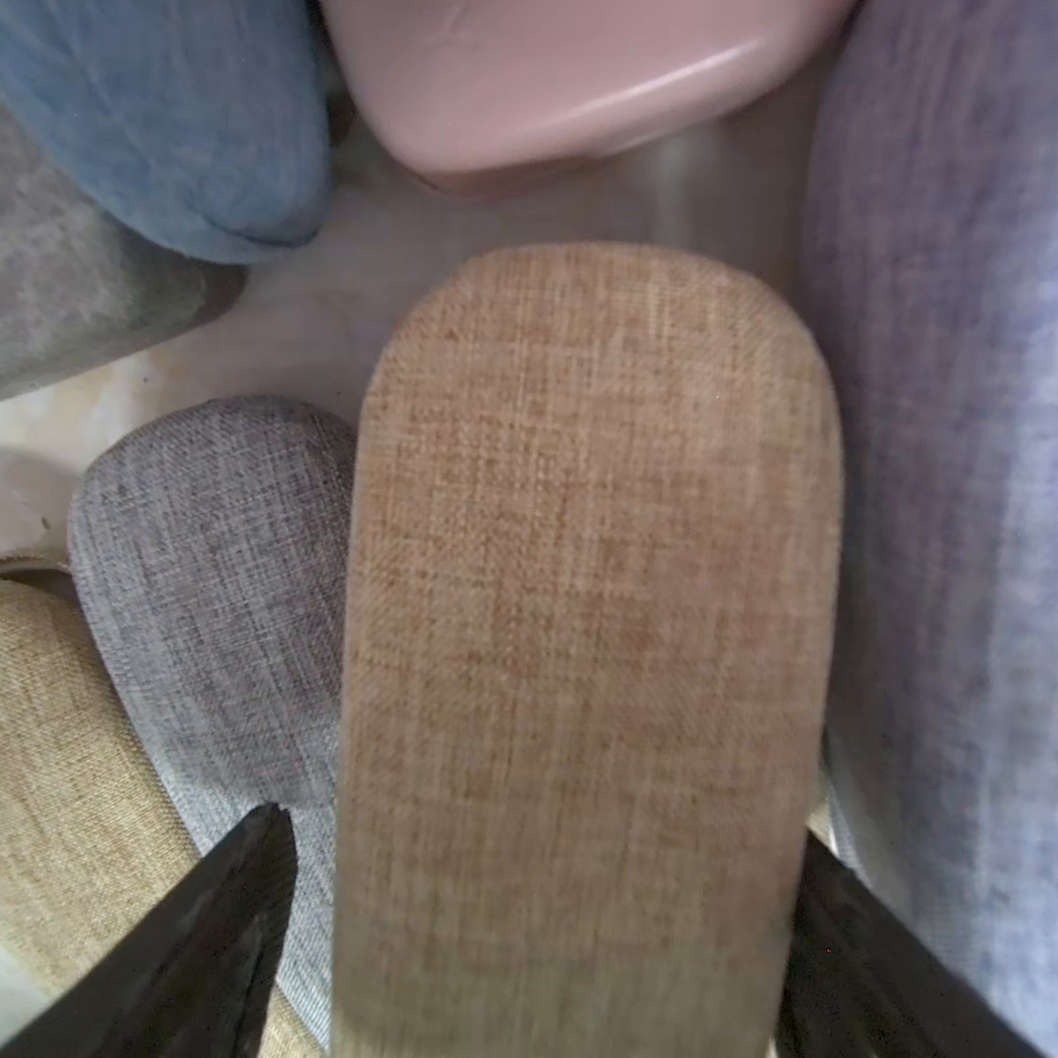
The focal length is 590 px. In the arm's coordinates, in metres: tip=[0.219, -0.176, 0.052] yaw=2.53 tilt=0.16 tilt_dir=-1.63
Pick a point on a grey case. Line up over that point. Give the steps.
Grey case: pixel (212, 585)
Where the gripper would land: (505, 847)
Offset right in the image ≈ -0.046 m
Offset up in the image ≈ 0.038 m
Image right, in the arm's axes = (cos(yaw), sin(yaw)) = (cos(2.53), sin(2.53)) = (-0.819, 0.574)
Image up, in the arm's axes = (-sin(yaw), cos(yaw)) = (-0.574, -0.819)
Move = offset right × image right + offset up × image up = -0.046 × (-0.819, 0.574) + 0.038 × (-0.574, -0.819) = (0.016, -0.058) m
Goal = tip + move = (0.219, -0.176) + (0.016, -0.058) = (0.235, -0.234) m
Distance to move = √(0.016² + (-0.058)²) = 0.060 m
Lined up before moving (within 0.02 m)? 0.060 ≥ 0.02, so no
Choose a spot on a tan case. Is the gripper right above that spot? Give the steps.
Tan case: pixel (588, 594)
Where the gripper would land: (505, 847)
Offset right in the image ≈ 0.011 m
Offset up in the image ≈ 0.049 m
Image right, in the arm's axes = (cos(yaw), sin(yaw)) = (cos(2.53), sin(2.53)) = (-0.819, 0.574)
Image up, in the arm's axes = (-sin(yaw), cos(yaw)) = (-0.574, -0.819)
Move = offset right × image right + offset up × image up = 0.011 × (-0.819, 0.574) + 0.049 × (-0.574, -0.819) = (-0.037, -0.034) m
Goal = tip + move = (0.219, -0.176) + (-0.037, -0.034) = (0.182, -0.210) m
Distance to move = √((-0.037)² + (-0.034)²) = 0.050 m
Lined up (within 0.02 m)? 0.050 ≥ 0.02, so no
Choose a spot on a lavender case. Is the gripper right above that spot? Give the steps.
Lavender case: pixel (1030, 458)
Where the gripper would land: (505, 847)
Offset right in the image ≈ 0.051 m
Offset up in the image ≈ 0.064 m
Image right, in the arm's axes = (cos(yaw), sin(yaw)) = (cos(2.53), sin(2.53)) = (-0.819, 0.574)
Image up, in the arm's axes = (-sin(yaw), cos(yaw)) = (-0.574, -0.819)
Move = offset right × image right + offset up × image up = 0.051 × (-0.819, 0.574) + 0.064 × (-0.574, -0.819) = (-0.079, -0.023) m
Goal = tip + move = (0.219, -0.176) + (-0.079, -0.023) = (0.140, -0.199) m
Distance to move = √((-0.079)² + (-0.023)²) = 0.082 m
Lined up (within 0.02 m)? 0.082 ≥ 0.02, so no
